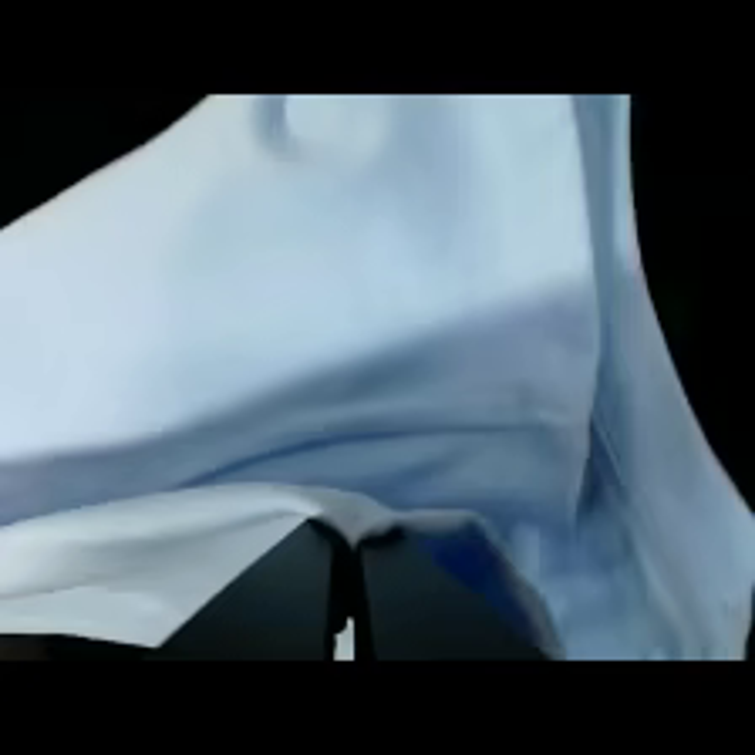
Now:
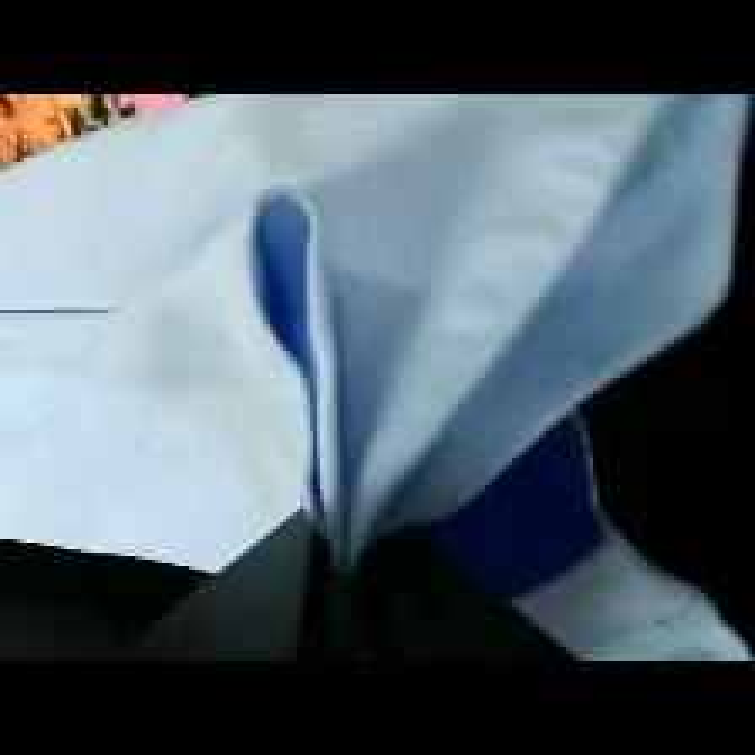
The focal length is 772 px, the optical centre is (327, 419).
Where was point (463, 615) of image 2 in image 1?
on the gripper
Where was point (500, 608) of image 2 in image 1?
on the gripper
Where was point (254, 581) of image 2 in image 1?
on the gripper
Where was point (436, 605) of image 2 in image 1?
on the gripper
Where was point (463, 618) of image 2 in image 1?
on the gripper
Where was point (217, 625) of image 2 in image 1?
on the gripper
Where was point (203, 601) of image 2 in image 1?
on the gripper
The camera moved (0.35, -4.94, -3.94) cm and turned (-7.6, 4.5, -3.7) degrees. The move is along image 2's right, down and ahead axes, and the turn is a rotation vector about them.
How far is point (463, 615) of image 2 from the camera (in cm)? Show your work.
Same point in image 1: it moves with the camera, so can't triangulate
Estimated depth ≈ 13.5 cm
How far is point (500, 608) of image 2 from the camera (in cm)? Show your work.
Same point in image 1: it moves with the camera, so can't triangulate
Estimated depth ≈ 14.0 cm
